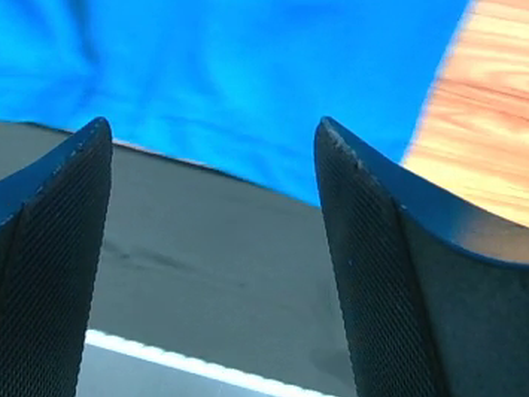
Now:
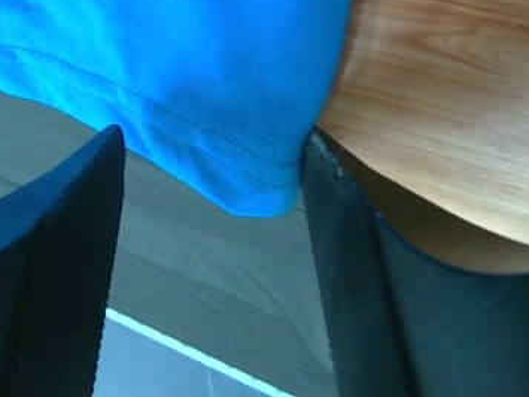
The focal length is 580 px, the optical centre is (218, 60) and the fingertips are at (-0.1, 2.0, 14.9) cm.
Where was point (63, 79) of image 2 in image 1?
[215, 140]
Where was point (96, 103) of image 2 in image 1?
[241, 156]
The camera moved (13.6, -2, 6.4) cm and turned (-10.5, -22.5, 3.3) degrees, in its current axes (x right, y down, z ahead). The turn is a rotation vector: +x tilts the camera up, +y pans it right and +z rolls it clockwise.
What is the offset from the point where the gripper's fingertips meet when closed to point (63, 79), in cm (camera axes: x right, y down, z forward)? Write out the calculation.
In image 1: (215, 140)
Lens distortion: small
With the camera's turn undone = (215, 140) rotated by (10.5, 22.5, -3.3) degrees = (456, 27)
Parallax in x = 456 - 63 = 393 px
Pixels from centre = 456 - 218 = 238 px
Depth = (focal length · move right - pixels from centre · move ahead) / parallax = (580 · 13.6 - 238 · 6.4) / 393 = (7888 - 1523.2) / 393 = 6364.8 / 393 = 16.2 cm
Right of the camera = (x - centre x) · depth / focal length = (63 - 218) · 16.2 / 580 = -4.3 cm
Down from the camera = (y - centre y) · depth / focal length = (79 - 60) · 16.2 / 580 = 0.5 cm
Offset = (right, down, depth) - fingertips = (-4.3, 0.5, 16.2) - (-0.1, 2.0, 14.9) = (-4.2, -1.5, 1.3) cm
Between the fingers? no
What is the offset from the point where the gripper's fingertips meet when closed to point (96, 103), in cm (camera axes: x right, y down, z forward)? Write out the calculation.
In image 1: (241, 156)
Lens distortion: small
With the camera's turn undone = (241, 156) rotated by (10.5, 22.5, -3.3) degrees = (487, 43)
Parallax in x = 487 - 96 = 391 px
Pixels from centre = 487 - 218 = 269 px
Depth = (focal length · move right - pixels from centre · move ahead) / parallax = (580 · 13.6 - 269 · 6.4) / 391 = (7888 - 1721.6) / 391 = 6166.4 / 391 = 15.8 cm
Right of the camera = (x - centre x) · depth / focal length = (96 - 218) · 15.8 / 580 = -3.3 cm
Down from the camera = (y - centre y) · depth / focal length = (103 - 60) · 15.8 / 580 = 1.2 cm
Offset = (right, down, depth) - fingertips = (-3.3, 1.2, 15.8) - (-0.1, 2.0, 14.9) = (-3.2, -0.8, 0.9) cm
Between the fingers? maybe
